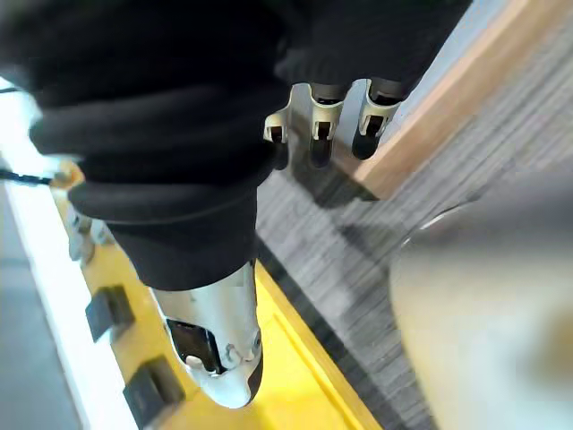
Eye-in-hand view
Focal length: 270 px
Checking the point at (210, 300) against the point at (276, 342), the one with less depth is the point at (210, 300).
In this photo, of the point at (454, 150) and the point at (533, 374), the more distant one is the point at (454, 150).
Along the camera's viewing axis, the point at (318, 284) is 26.1in out.
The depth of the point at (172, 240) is 2.4in.
